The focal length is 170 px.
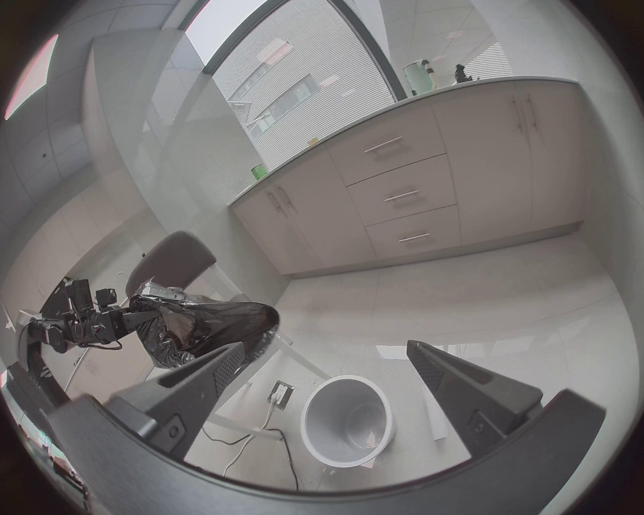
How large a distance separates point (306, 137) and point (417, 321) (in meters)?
1.338

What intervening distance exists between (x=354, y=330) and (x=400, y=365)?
0.287m

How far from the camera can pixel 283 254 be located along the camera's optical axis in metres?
1.234

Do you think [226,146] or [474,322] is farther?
[226,146]

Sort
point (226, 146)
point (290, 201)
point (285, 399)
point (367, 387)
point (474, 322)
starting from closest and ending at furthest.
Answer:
point (367, 387) < point (474, 322) < point (285, 399) < point (290, 201) < point (226, 146)

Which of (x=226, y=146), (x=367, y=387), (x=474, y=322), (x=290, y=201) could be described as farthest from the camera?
(x=226, y=146)

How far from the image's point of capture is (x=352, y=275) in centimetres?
115.5

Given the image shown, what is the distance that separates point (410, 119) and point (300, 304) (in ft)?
3.834

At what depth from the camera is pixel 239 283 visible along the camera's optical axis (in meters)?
1.091

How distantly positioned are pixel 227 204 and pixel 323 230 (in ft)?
2.318

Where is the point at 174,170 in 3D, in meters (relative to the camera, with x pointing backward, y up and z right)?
(-0.790, 0.534, -0.899)

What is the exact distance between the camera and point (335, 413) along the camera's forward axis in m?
0.431

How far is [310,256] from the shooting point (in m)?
1.153

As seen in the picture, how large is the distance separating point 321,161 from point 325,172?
53 mm

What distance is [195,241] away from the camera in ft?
1.954

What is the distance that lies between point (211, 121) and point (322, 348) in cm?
174.6

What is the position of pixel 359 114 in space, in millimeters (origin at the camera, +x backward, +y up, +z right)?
(-905, 916, 242)

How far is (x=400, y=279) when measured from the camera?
91.0 cm

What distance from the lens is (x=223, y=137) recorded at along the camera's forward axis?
42.63 inches

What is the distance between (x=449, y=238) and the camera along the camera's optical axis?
0.721 m

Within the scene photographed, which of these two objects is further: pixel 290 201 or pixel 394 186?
pixel 290 201

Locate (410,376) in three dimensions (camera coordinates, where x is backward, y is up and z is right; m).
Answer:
(-0.508, -0.430, 0.321)
